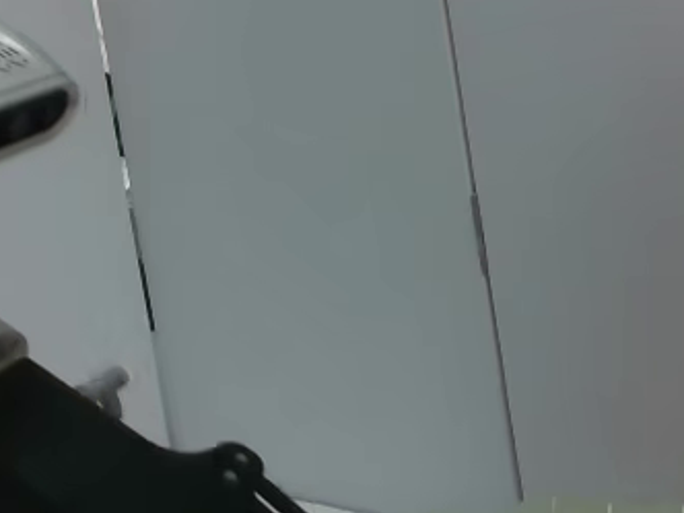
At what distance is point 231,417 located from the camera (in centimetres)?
96.6

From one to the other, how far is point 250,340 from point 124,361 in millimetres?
146

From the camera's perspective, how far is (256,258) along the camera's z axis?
2.945ft

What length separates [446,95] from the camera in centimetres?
71.3

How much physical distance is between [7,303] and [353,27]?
14.73 inches

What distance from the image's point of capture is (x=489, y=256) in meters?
0.714

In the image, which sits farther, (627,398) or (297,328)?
(297,328)

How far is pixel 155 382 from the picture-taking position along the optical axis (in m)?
1.037

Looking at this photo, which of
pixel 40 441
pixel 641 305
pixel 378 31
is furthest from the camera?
pixel 378 31

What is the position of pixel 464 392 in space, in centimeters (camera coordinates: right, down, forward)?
(7.4, 8.2, 75.3)

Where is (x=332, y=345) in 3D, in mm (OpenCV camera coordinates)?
(-6, 60, 847)

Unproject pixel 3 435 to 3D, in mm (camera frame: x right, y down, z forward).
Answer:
(-106, 56, 395)

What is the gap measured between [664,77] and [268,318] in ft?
1.284

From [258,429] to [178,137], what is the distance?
0.229m

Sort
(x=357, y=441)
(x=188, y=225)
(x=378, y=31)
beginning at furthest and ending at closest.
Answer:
(x=188, y=225) > (x=357, y=441) > (x=378, y=31)

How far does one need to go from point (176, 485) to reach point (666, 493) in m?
0.339

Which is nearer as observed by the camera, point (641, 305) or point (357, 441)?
point (641, 305)

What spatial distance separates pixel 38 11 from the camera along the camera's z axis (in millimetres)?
973

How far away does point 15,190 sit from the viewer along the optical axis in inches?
37.96

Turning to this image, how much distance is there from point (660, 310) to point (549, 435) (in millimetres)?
117

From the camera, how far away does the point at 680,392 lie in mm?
628

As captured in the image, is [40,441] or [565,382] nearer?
[40,441]

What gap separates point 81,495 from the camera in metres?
0.388
